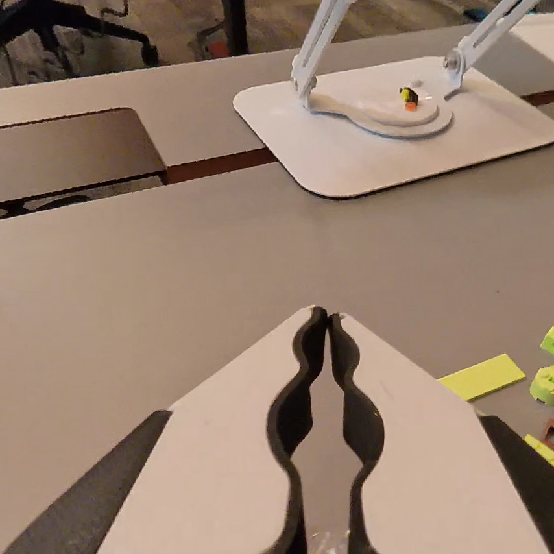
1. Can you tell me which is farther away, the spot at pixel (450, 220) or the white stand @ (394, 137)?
white stand @ (394, 137)
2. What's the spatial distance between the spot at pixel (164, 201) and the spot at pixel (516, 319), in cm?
22.6
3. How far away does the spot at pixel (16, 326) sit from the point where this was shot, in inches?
10.8
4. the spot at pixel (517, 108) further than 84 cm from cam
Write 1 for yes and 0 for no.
0
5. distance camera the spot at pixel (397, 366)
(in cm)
10.6
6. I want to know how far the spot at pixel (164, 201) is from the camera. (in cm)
35.6
